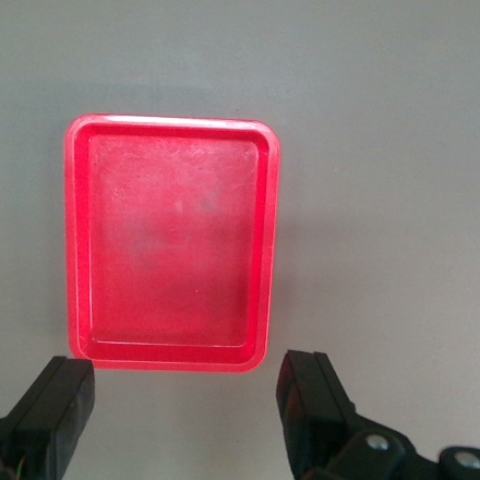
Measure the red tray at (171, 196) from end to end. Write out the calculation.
Actual size ~ 33.1 cm
Opposite edges: (163, 368), (173, 118)
Size in pixels = sqrt((173 - 163)**2 + (368 - 118)**2) = 250 px
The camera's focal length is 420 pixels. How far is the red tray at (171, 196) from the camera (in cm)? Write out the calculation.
Depth = focal length * actual size / size in pixels = 420 * 33.1 / 250 = 55.6 cm
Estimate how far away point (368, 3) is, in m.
0.515
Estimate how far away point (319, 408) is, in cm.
17.2
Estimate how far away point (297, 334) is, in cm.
59.3
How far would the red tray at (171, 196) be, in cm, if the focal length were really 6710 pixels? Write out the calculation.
Depth = focal length * actual size / size in pixels = 6710 * 33.1 / 250 = 888.4 cm
